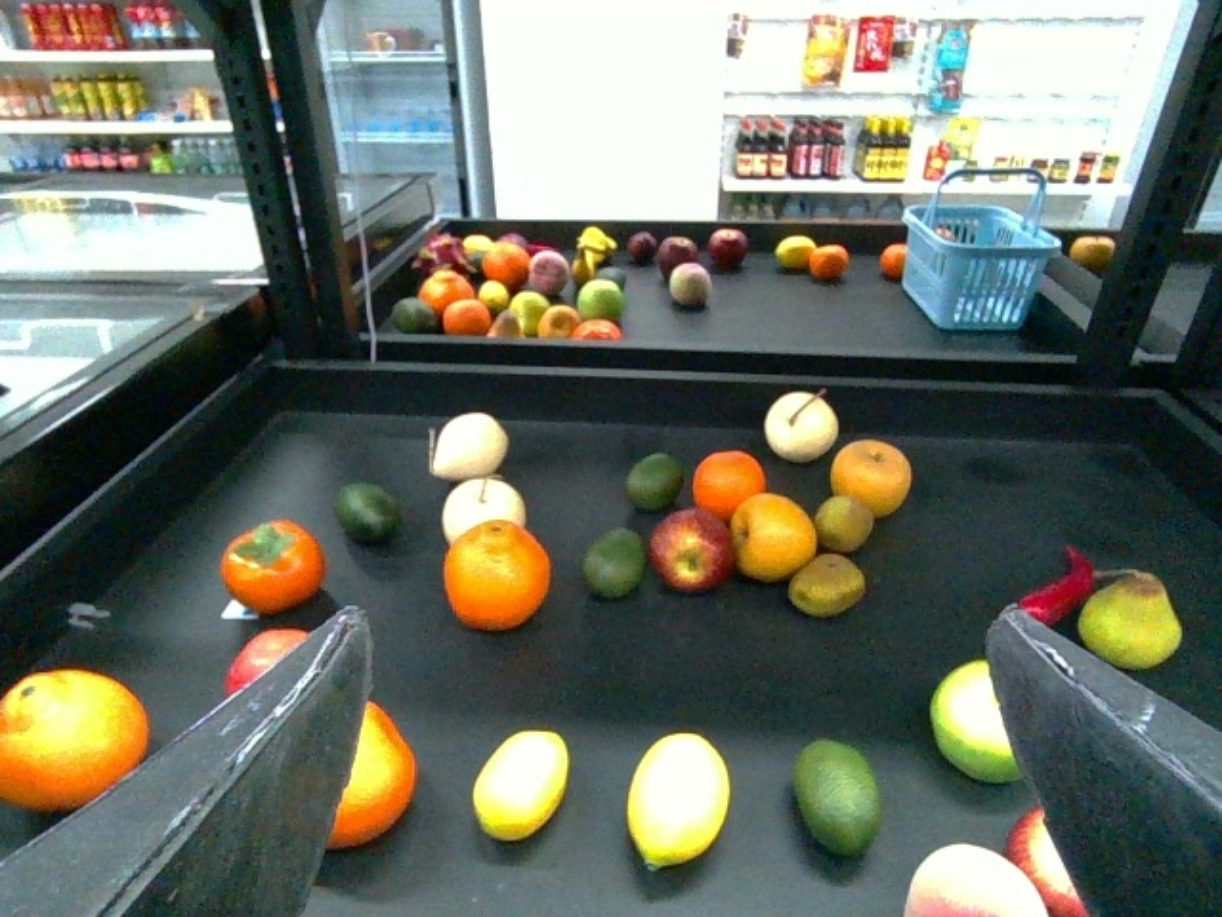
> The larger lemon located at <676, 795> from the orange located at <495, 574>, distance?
250 mm
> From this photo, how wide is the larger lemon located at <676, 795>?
69 mm
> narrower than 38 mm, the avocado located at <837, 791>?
No
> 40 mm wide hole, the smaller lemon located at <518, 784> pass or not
No
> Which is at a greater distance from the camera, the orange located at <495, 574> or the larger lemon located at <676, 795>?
The orange
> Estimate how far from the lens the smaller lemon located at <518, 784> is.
510 mm
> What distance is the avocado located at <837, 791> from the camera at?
506 mm
